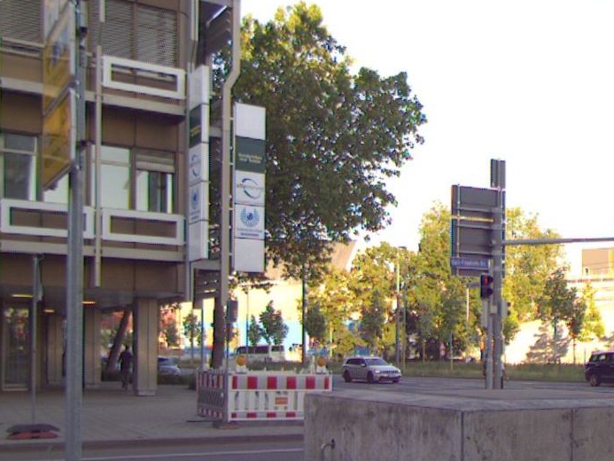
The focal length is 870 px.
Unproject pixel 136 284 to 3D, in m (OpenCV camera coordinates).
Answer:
(-4.85, 1.53, 26.23)

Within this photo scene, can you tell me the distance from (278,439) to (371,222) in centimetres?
2018

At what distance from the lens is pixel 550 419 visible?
778cm

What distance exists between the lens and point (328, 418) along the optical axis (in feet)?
32.5

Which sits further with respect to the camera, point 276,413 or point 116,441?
point 276,413

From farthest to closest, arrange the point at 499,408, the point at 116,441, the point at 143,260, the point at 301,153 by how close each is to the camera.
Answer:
the point at 301,153 → the point at 143,260 → the point at 116,441 → the point at 499,408

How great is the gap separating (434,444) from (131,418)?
11926 mm

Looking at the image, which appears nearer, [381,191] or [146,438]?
[146,438]

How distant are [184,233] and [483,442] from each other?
62.3 feet

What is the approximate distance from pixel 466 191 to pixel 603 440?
66.8 feet

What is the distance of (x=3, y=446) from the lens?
14291mm

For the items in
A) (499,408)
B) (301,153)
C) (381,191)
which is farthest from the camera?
(381,191)

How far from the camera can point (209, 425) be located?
643 inches

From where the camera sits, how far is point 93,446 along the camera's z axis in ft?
45.4

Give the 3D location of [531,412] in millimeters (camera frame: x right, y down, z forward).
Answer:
(2041, 1584, 7663)

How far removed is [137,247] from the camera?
25215mm

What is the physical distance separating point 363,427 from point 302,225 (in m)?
39.7

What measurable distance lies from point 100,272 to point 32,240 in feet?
7.59

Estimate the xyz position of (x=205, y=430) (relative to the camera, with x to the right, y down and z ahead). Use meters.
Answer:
(-1.80, 3.44, 15.70)

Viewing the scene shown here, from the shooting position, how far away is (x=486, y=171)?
93.3ft

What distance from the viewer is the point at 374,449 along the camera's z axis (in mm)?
8810

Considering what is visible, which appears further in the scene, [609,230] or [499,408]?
[609,230]

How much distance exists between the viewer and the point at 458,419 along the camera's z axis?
7.34 meters
